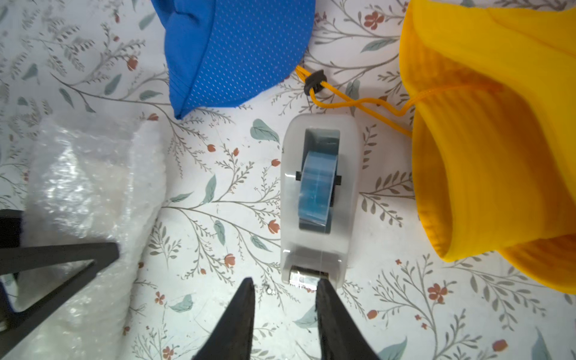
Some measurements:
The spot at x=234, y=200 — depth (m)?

0.196 m

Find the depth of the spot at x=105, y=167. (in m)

0.146 m

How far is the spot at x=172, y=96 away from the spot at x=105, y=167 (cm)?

8.1 cm

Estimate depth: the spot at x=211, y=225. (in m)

0.200 m

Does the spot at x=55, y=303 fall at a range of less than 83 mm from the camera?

nope

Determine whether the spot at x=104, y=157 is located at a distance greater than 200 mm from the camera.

nope

